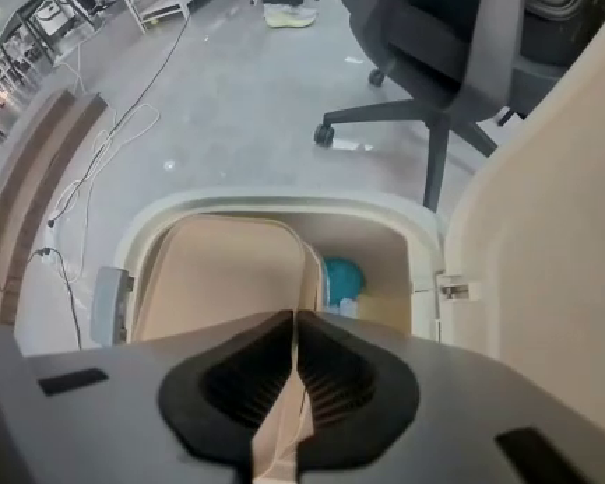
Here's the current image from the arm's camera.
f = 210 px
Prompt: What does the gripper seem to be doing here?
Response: Handling a tan item at an open storage box

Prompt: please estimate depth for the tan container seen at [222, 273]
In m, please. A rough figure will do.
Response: 0.14 meters

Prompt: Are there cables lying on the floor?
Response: Yes, on the left side

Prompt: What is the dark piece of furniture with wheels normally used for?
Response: It is an office chair, used for sitting on, usually at a desk.

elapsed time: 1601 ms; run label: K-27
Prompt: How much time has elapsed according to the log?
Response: The elapsed time is 1601 ms.

